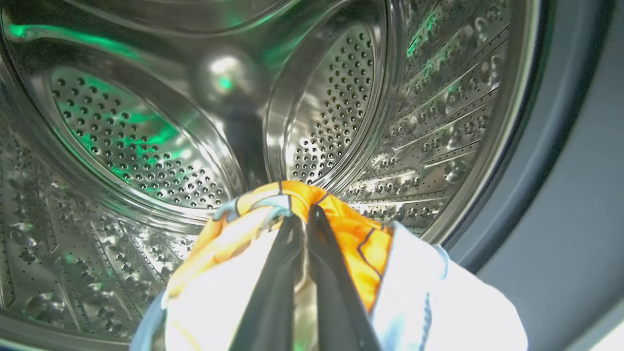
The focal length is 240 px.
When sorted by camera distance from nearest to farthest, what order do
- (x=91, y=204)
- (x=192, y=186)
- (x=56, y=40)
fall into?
1. (x=56, y=40)
2. (x=91, y=204)
3. (x=192, y=186)

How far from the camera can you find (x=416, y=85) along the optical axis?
34.2 centimetres

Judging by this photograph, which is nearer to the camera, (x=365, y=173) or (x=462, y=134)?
(x=462, y=134)

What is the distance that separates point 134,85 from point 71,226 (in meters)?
0.20

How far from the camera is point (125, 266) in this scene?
0.31 metres

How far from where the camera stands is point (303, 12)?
0.30 metres

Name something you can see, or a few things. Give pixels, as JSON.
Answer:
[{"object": "clothes", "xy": [351, 234]}, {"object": "grey rubber ring", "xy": [560, 122]}]

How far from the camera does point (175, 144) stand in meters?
0.37

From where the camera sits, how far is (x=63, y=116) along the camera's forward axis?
313mm

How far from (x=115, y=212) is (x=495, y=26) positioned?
1.758 ft

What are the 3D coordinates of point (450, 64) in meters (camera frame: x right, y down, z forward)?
(0.169, -0.127, 0.284)

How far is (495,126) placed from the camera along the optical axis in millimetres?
147

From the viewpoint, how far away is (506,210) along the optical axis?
137mm

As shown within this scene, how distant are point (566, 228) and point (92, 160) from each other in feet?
1.68

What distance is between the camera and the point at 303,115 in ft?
1.29

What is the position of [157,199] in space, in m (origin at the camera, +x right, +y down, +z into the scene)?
(-0.262, 0.051, 0.407)

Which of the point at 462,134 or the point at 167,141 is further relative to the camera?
the point at 167,141

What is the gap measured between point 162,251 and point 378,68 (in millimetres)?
445
